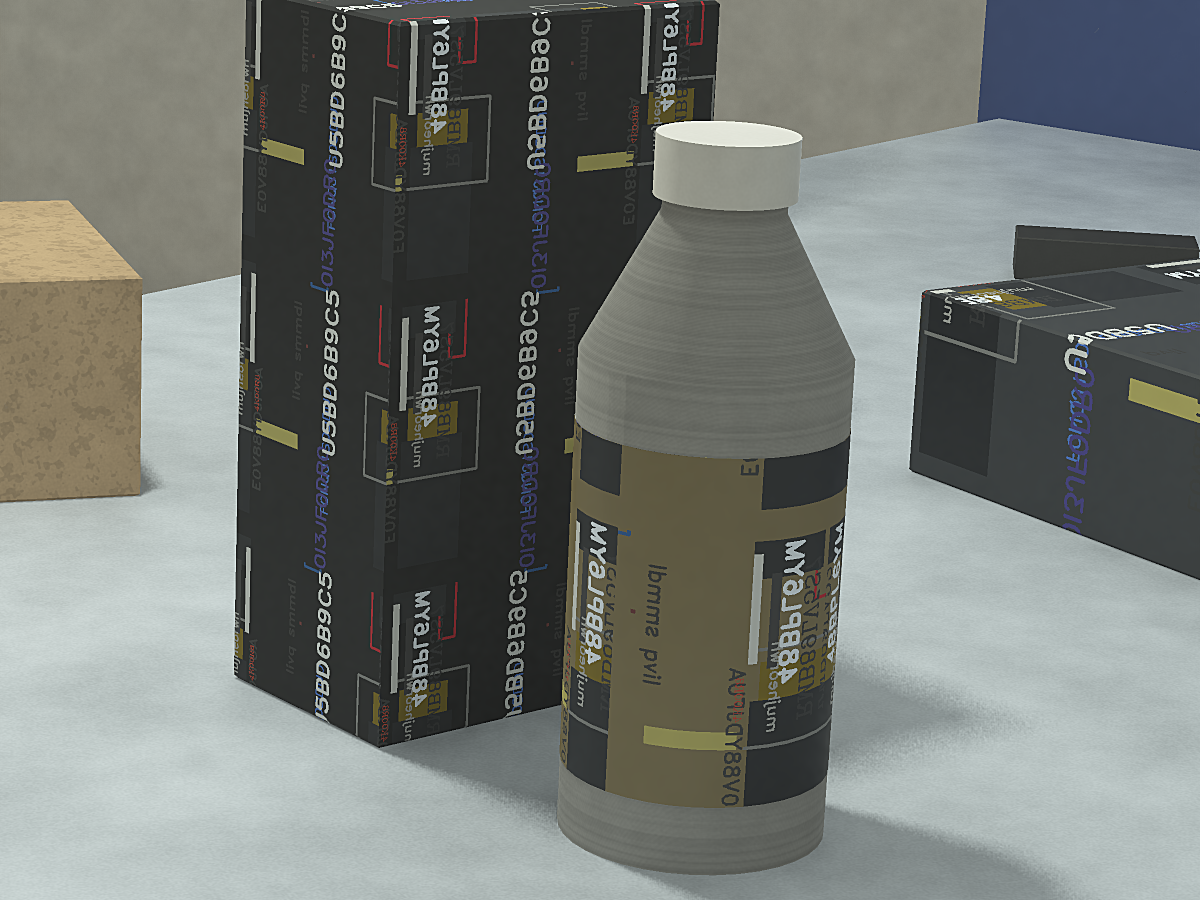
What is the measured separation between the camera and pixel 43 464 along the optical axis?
940 mm

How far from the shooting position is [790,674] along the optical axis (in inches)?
27.43

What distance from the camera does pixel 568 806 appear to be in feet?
2.35

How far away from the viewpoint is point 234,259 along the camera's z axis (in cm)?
492.3

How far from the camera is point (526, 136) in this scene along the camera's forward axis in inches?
29.57

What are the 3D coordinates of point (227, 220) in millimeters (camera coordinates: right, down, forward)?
(-542, -334, 4911)

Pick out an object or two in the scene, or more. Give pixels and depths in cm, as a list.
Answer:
- block (1092, 250): 128.3 cm

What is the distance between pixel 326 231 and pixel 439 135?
0.122 feet

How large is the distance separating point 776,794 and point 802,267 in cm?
11.0

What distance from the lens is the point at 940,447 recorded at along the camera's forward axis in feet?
3.29

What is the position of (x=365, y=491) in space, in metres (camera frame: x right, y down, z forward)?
(-0.052, 0.009, 0.755)

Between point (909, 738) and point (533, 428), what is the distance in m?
0.12

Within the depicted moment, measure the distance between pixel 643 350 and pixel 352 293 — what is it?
9.4 cm

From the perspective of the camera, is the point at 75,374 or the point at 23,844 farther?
the point at 75,374

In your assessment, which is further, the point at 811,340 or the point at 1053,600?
the point at 1053,600

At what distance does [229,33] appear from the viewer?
4.84 m

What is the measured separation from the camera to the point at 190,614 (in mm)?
852

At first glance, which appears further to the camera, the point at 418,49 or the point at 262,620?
the point at 262,620
